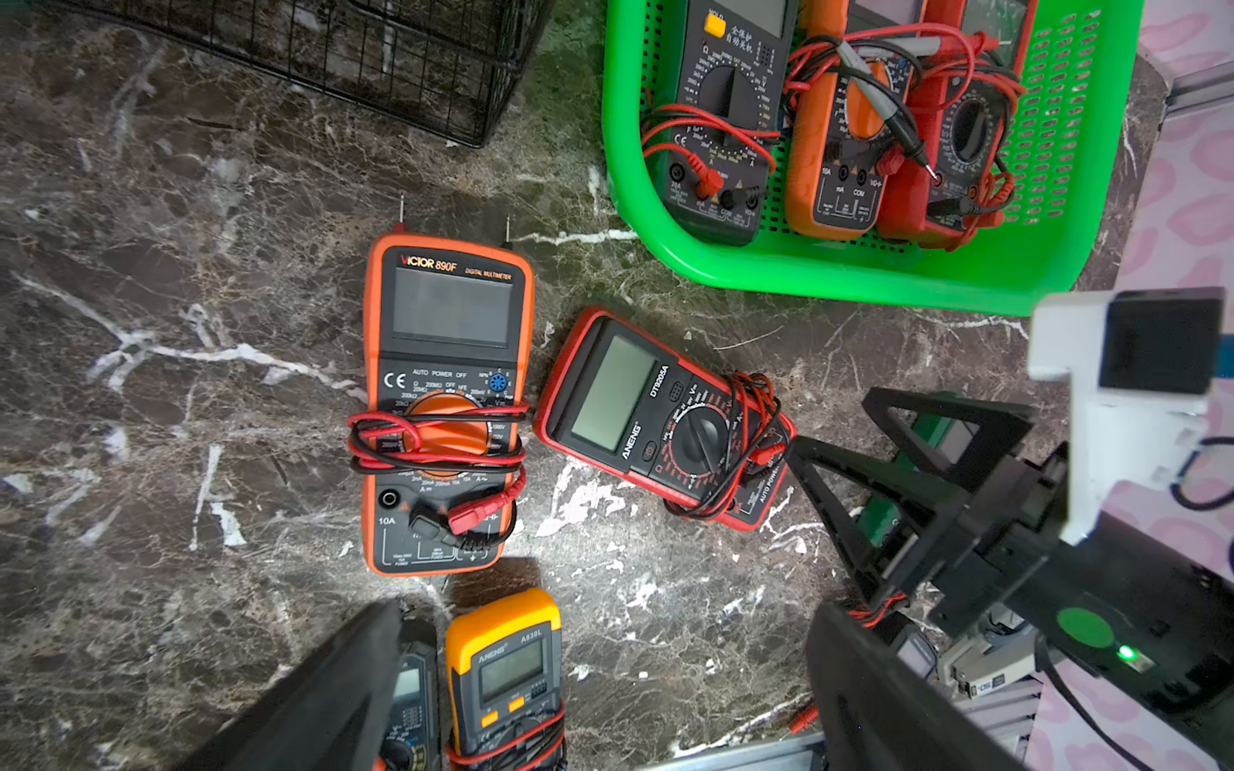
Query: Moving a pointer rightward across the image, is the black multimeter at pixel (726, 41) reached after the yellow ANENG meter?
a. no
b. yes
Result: b.
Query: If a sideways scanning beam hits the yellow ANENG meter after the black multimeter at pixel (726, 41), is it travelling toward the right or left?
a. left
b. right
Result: a.
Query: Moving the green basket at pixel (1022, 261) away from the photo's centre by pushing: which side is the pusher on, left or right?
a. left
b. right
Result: a.
